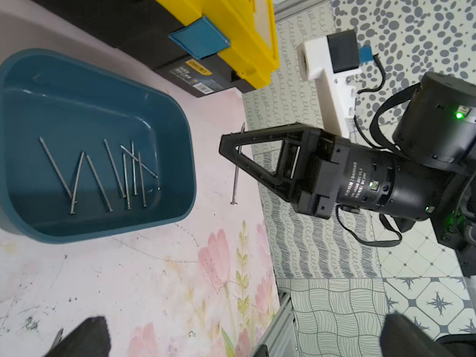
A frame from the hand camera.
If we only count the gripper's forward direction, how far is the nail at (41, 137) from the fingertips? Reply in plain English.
Looks like 9 inches.
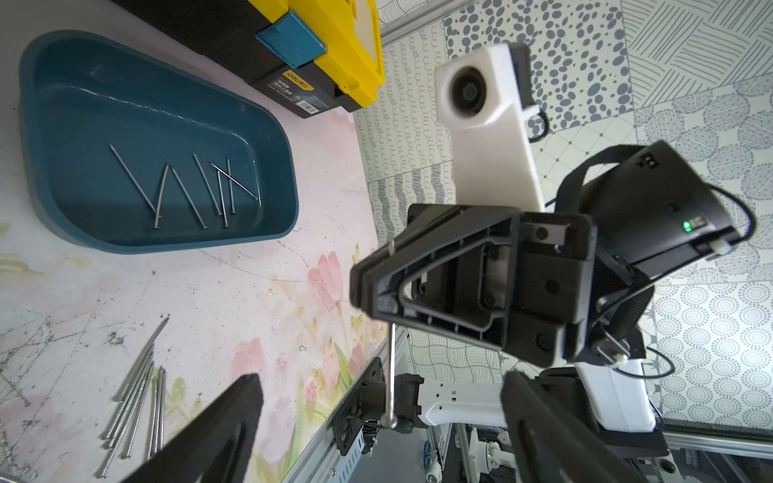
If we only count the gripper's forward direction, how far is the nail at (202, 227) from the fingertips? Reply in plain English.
Looks like 9 inches.
